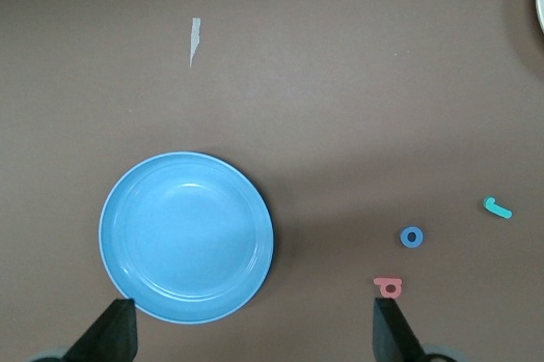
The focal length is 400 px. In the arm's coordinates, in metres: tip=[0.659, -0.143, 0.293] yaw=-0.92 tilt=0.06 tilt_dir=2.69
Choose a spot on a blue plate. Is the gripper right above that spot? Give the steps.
Blue plate: at (187, 233)
Where the gripper would land: (286, 179)
Gap right in the picture ≈ -0.115 m
Gap up in the picture ≈ -0.062 m
Picture right, in the arm's axes = (cos(yaw), sin(yaw)) = (cos(-0.92), sin(-0.92)) = (0.606, -0.796)
Picture up, in the arm's axes = (-sin(yaw), cos(yaw)) = (0.796, 0.606)
Move = gap right × picture right + gap up × picture up = -0.115 × (0.606, -0.796) + (-0.062) × (0.796, 0.606) = (-0.119, 0.054) m
Goal = tip + move = (0.659, -0.143) + (-0.119, 0.054) = (0.540, -0.089) m
Length of the move = √((-0.119)² + 0.054²) = 0.131 m
Lined up (within 0.02 m)? 0.131 ≥ 0.02, so no
